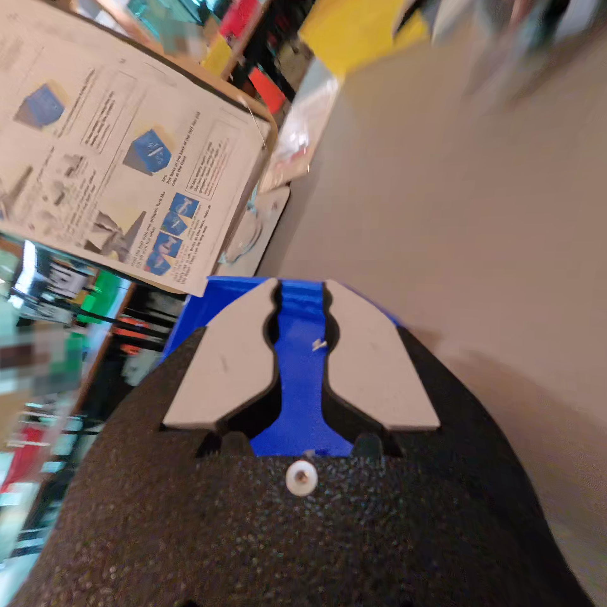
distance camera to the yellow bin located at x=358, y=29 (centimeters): 44.0
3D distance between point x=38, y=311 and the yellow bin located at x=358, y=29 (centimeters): 167.1
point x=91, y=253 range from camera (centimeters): 35.0
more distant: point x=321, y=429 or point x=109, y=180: point x=109, y=180
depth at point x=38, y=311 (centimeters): 123.5
